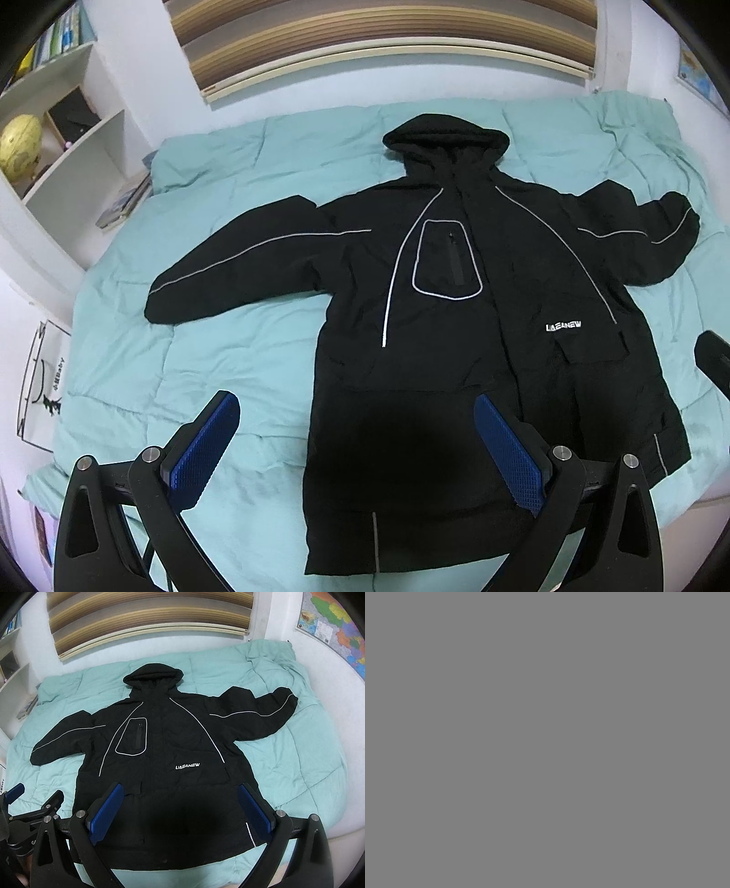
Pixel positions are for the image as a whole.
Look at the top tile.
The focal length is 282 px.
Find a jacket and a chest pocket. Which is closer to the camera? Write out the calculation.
Jacket: at (437, 327), depth: about 37.7 cm
Chest pocket: at (444, 260), depth: about 44.5 cm
Compare the depths: 37.7 < 44.5
Answer: jacket
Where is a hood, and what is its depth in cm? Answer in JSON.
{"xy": [444, 137], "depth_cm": 57.7}
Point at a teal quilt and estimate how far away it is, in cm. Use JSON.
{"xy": [227, 355], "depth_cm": 42.6}
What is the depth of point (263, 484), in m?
0.311
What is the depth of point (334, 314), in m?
0.404
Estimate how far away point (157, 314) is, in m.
0.477
